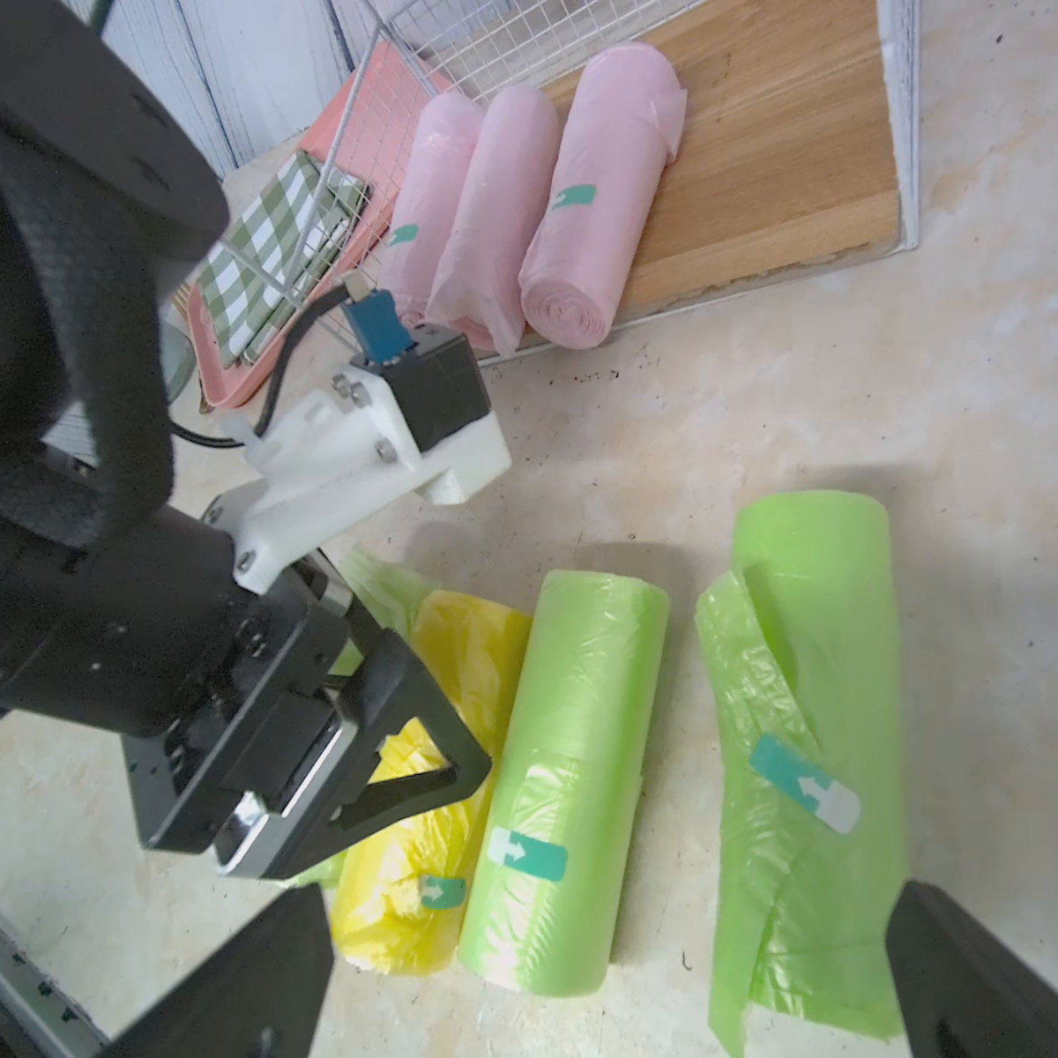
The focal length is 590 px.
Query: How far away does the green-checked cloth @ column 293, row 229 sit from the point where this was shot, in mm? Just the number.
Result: 495
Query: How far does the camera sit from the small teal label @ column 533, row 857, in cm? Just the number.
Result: 18.7
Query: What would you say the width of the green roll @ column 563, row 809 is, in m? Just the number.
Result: 0.048
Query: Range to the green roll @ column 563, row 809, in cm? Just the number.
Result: 18.9
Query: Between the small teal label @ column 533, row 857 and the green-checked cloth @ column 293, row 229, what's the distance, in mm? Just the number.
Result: 523
